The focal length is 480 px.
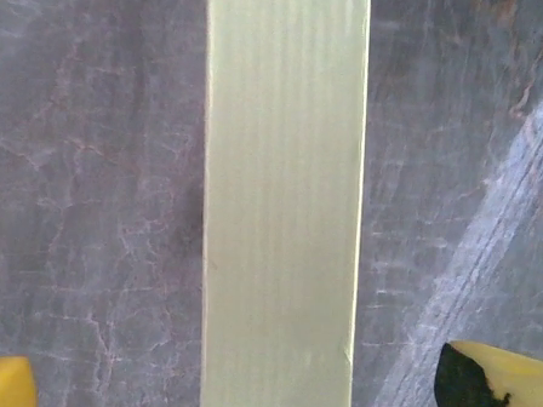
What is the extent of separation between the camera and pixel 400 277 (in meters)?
0.23

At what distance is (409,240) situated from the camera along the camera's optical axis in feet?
0.76

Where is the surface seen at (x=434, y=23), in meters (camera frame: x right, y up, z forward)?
(0.074, 0.082, 0.222)

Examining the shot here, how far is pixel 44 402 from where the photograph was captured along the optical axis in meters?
0.24

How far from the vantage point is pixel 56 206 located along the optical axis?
0.23 m

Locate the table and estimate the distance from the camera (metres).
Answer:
(27, 139), 0.223 metres

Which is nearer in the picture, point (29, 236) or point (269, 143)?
point (269, 143)

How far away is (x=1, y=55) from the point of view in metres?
0.22

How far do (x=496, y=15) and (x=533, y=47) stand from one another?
2.3 cm

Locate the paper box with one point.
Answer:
(284, 201)

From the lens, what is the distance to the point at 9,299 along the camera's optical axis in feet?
0.76

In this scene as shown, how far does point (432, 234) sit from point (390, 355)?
0.06 metres

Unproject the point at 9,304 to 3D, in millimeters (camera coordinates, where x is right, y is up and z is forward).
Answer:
(-133, -52, 232)

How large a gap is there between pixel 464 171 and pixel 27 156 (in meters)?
0.21

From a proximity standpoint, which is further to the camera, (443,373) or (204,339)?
(204,339)

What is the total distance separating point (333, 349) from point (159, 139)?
136mm

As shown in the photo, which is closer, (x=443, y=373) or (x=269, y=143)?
(x=443, y=373)

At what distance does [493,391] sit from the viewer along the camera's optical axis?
0.08 m

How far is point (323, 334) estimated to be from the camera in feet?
0.43
